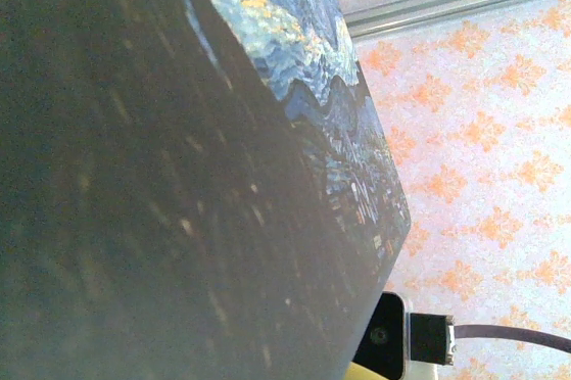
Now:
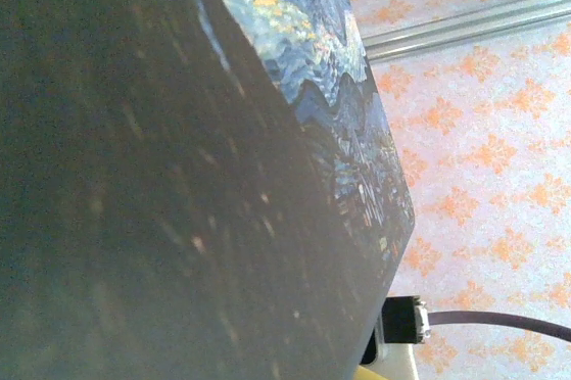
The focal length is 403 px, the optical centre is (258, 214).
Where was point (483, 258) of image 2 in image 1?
[471, 237]
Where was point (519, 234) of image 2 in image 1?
[507, 212]
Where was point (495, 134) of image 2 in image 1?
[484, 111]
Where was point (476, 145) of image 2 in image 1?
[465, 123]
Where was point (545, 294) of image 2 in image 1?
[532, 272]
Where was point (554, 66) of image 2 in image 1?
[544, 41]
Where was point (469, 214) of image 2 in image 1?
[457, 192]
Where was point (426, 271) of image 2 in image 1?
[414, 251]
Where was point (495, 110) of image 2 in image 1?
[485, 87]
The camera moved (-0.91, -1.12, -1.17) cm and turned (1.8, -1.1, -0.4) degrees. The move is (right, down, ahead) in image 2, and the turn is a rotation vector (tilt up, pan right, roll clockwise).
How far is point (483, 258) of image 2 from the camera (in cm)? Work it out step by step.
Match in image 1: (471, 237)
Lens distortion: small
Corrected for the turn = (471, 237) rotated by (-1.8, 1.1, 0.4) degrees = (481, 252)
Disparity in y = 252 − 258 = -6 px, too small to triangulate
Depth ≈ 59.1 cm
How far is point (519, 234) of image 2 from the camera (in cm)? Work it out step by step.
Match in image 1: (507, 212)
Lens distortion: small
Corrected for the turn = (507, 212) rotated by (-1.8, 1.1, 0.4) degrees = (518, 227)
Disparity in y = 227 − 234 = -7 px, too small to triangulate
Depth ≈ 58.0 cm
